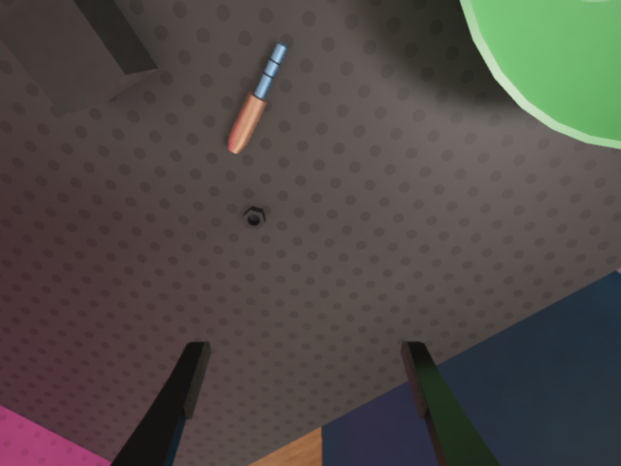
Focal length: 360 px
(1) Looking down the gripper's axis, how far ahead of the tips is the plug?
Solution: Something like 11.3 cm.
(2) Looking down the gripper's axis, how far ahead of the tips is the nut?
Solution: Something like 11.9 cm.
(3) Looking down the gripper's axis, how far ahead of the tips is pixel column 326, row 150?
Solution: Something like 12.3 cm.
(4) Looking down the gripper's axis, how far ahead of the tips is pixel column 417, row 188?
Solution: Something like 12.1 cm.
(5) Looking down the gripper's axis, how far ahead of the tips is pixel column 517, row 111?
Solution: Something like 12.1 cm.
